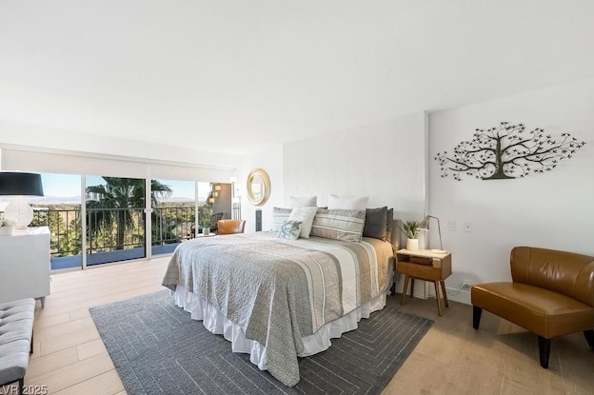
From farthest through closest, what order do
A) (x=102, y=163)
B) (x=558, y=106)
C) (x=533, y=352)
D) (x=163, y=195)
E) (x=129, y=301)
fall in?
(x=163, y=195) > (x=102, y=163) > (x=129, y=301) > (x=558, y=106) > (x=533, y=352)

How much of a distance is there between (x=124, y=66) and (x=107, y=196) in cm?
368

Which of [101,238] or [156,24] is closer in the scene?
[156,24]

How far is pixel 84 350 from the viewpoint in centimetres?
201

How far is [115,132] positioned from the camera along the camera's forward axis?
13.5 feet

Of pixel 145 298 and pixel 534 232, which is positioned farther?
pixel 145 298

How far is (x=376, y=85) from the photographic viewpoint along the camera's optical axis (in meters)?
2.42

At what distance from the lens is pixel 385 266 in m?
2.82

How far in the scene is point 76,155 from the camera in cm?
415

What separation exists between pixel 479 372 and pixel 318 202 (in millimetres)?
2850

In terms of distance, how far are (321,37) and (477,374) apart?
8.36ft

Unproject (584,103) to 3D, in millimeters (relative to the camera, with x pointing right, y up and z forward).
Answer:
(2645, 864, 2287)

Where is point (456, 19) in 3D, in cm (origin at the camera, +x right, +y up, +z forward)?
(98, 110, 154)

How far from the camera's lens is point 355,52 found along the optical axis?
1891 mm

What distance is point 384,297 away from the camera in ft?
9.37

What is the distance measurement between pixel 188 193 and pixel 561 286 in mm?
5989

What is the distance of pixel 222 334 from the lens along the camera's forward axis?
88.3 inches

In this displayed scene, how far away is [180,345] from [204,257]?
0.73 m

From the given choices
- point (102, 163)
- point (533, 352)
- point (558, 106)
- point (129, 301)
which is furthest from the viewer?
point (102, 163)

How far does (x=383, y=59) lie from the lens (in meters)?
1.98

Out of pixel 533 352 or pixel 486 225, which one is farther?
pixel 486 225

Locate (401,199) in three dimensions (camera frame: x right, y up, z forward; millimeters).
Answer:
(1368, -27, 3265)

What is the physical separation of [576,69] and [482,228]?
1.63m
